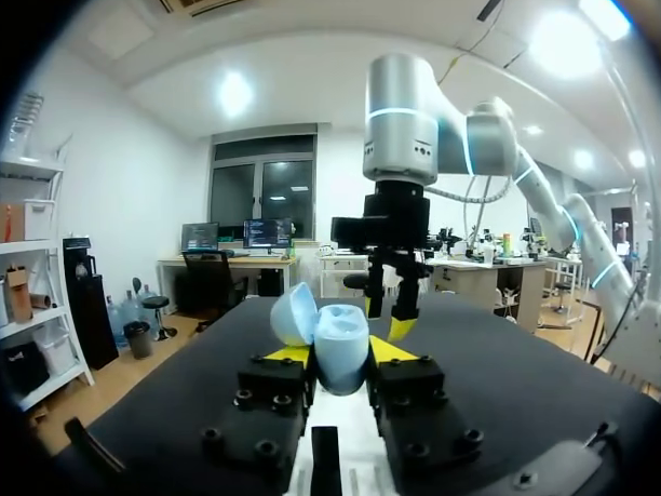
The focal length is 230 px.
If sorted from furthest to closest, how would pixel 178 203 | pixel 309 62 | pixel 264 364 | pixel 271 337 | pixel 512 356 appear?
pixel 178 203, pixel 309 62, pixel 271 337, pixel 512 356, pixel 264 364

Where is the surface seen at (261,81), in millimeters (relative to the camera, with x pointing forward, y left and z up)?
(1748, 704, 1659)

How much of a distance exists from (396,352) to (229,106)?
9.531ft

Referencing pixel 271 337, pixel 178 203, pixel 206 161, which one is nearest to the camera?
pixel 271 337

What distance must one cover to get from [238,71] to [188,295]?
8.303ft

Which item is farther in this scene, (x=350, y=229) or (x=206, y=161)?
(x=206, y=161)

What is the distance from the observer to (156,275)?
2.011m

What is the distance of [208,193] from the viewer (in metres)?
2.941

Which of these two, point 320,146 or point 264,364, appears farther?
point 320,146

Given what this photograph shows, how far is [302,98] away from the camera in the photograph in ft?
7.036

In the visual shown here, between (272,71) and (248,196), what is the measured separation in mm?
1726

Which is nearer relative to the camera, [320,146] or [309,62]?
[309,62]

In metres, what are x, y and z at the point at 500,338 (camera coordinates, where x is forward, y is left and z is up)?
(0.308, -0.313, -0.168)

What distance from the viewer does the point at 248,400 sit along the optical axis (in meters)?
0.064

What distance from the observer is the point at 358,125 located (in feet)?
9.033

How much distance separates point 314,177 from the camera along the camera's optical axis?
9.210ft

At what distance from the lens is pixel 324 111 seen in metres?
2.446

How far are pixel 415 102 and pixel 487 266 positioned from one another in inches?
59.09

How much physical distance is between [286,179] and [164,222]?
169.4cm

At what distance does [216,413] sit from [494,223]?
131.52 inches

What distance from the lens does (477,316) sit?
442 mm

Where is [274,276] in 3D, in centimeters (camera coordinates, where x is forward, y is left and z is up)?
(216.3, 54.4, -27.2)

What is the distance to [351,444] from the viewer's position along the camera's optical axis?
0.470 ft
